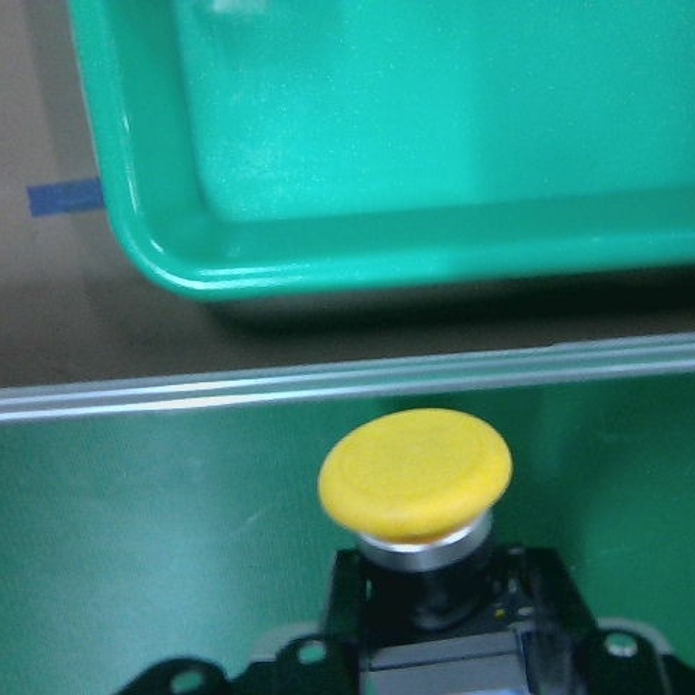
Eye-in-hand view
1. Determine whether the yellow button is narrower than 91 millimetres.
yep
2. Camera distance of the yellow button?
139 millimetres
